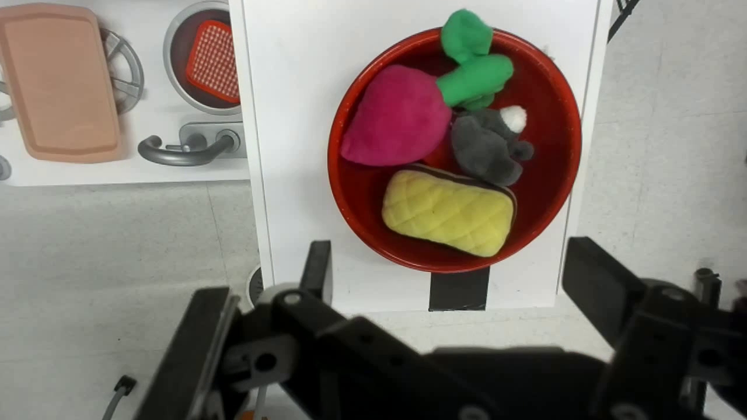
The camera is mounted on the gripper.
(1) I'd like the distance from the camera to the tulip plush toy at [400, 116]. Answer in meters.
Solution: That's 0.254 m.
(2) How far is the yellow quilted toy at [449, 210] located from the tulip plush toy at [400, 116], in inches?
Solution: roughly 2.6 in
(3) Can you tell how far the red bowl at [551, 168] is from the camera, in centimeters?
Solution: Approximately 28.2 cm.
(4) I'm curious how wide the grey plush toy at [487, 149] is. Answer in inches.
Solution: About 1.8 in, judging by the image.
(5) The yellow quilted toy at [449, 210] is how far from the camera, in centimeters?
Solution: Somewhere near 26.9 cm.
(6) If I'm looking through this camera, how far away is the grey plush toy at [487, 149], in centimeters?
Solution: I'd say 26.7 cm.
